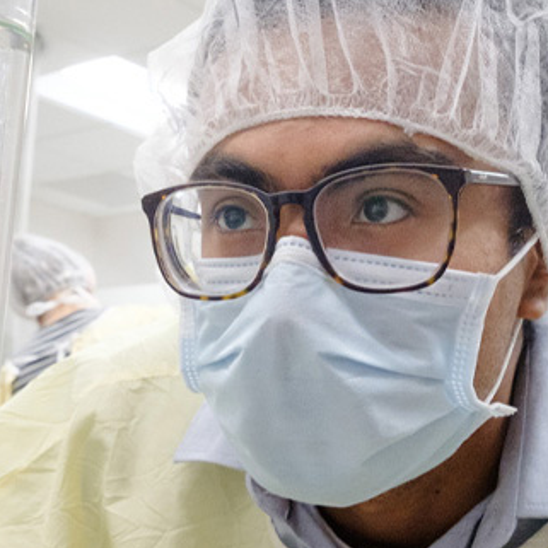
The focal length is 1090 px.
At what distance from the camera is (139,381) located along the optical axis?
1.07 metres

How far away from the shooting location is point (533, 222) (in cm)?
89

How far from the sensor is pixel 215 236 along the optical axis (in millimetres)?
903

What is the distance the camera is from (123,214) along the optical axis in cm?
749

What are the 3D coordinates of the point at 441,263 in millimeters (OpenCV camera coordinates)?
(126, -8, 819)

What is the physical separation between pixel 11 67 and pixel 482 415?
17.4 inches

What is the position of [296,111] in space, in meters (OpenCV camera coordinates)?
(0.02, -0.12, 0.83)

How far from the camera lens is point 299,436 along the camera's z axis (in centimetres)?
81

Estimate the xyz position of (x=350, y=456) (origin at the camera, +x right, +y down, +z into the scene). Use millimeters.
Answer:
(57, 136, 805)

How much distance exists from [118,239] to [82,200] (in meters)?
0.47

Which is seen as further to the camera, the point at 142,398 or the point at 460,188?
the point at 142,398

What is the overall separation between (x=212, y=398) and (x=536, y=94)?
0.36 m

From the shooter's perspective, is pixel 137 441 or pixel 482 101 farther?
pixel 137 441

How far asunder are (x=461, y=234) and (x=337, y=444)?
7.4 inches

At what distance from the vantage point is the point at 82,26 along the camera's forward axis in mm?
4344

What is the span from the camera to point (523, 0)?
903 mm

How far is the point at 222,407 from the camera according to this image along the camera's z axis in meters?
0.83

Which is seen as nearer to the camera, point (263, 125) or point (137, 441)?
point (263, 125)

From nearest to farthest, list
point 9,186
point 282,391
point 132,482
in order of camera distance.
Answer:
point 9,186 < point 282,391 < point 132,482

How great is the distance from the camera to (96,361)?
111 centimetres

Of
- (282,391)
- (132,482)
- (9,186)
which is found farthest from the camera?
(132,482)

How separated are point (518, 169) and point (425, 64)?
0.11 metres

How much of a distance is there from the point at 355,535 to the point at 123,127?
4.82m
